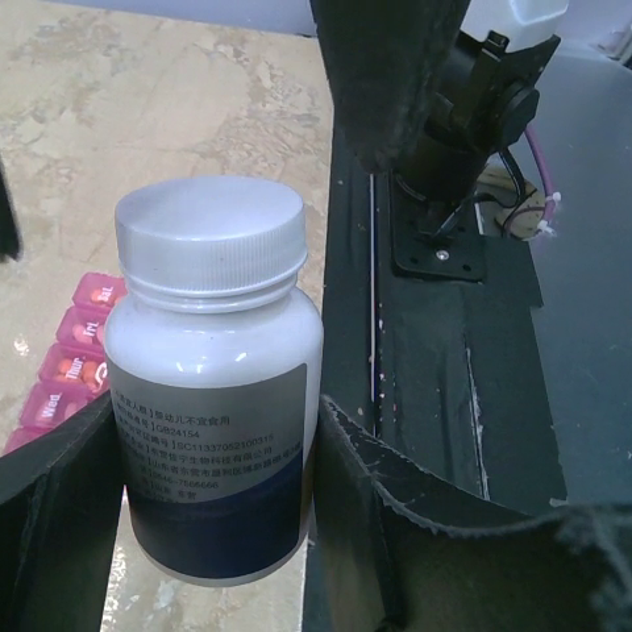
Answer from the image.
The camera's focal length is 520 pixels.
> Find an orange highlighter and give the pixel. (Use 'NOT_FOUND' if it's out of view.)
NOT_FOUND
